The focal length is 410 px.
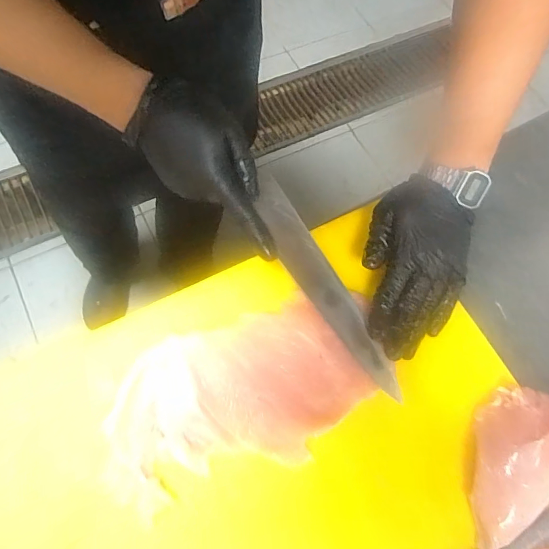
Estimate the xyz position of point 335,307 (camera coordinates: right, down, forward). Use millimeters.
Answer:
(55, 30, 365)

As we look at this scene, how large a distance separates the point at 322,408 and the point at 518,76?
0.313 m

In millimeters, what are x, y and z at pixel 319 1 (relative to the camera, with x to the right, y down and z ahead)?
(199, -1204, 1792)

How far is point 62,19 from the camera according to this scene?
31.9 cm

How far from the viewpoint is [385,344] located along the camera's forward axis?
0.345m

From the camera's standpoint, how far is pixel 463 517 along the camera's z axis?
0.320 meters

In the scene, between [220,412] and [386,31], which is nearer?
[220,412]

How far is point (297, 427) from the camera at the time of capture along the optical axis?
31.9 cm

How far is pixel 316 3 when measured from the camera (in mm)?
1793

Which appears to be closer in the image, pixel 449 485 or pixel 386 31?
pixel 449 485

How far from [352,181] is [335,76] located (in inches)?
17.43

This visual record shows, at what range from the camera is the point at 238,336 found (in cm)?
34.3

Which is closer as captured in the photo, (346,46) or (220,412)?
(220,412)

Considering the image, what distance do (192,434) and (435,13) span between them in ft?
7.134

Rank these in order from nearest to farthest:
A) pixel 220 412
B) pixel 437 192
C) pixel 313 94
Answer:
pixel 220 412, pixel 437 192, pixel 313 94

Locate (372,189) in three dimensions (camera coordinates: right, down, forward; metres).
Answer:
(0.350, -0.304, 1.452)

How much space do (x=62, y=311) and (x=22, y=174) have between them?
1.633 ft

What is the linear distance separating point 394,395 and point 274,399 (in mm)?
101

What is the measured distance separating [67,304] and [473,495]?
116.8cm

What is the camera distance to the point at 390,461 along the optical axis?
0.344 meters

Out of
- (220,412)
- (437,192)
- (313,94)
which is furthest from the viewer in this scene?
(313,94)

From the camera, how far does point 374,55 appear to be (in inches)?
61.96

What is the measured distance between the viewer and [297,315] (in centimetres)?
35.7
